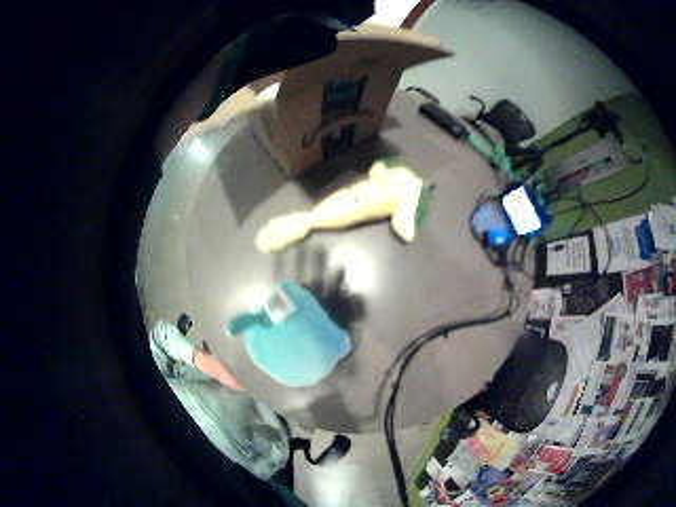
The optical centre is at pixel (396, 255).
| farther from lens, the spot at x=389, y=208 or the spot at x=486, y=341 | the spot at x=486, y=341 |
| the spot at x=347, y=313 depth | 24.5 cm |
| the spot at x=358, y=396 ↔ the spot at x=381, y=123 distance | 51.8 cm |
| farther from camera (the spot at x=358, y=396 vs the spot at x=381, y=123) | the spot at x=381, y=123 |
